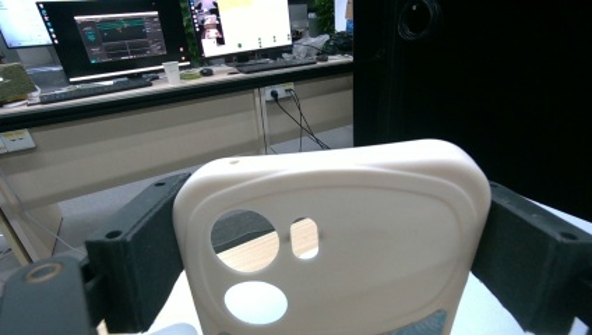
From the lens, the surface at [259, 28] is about 71.4 in away.
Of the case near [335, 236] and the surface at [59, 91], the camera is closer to the case near [335, 236].
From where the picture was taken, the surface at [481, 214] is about 3.1 in away.
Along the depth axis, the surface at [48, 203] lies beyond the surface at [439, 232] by 51.2 in.
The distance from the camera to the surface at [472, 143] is 46.4 in.
